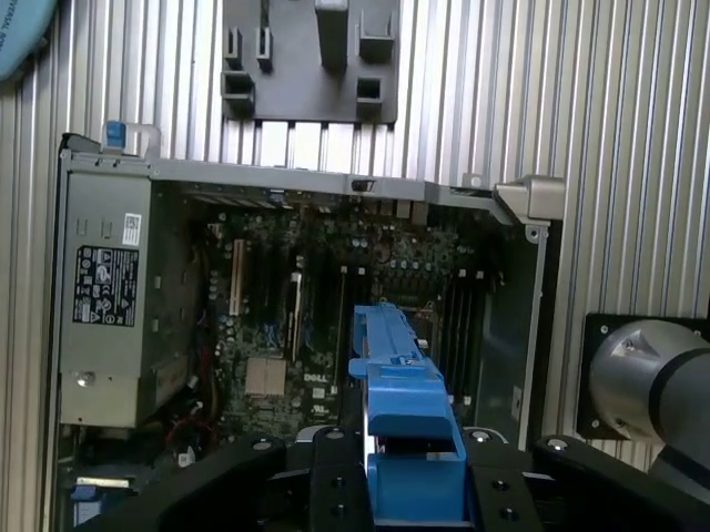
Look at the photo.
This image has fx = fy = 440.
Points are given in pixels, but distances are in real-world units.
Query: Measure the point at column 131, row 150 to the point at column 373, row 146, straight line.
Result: 27 cm.
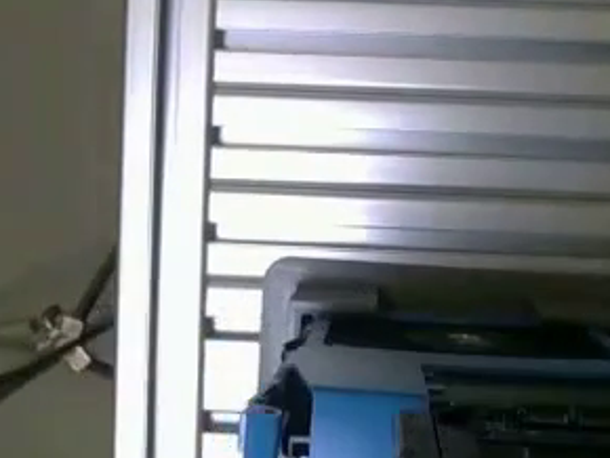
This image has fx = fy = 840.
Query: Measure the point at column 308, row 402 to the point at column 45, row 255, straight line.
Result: 102 cm.
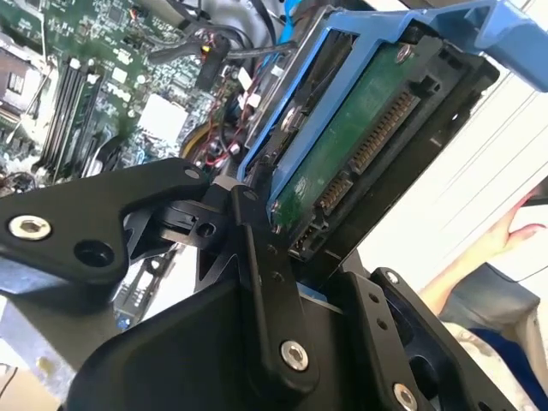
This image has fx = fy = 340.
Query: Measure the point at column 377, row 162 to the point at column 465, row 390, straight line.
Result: 6 cm.
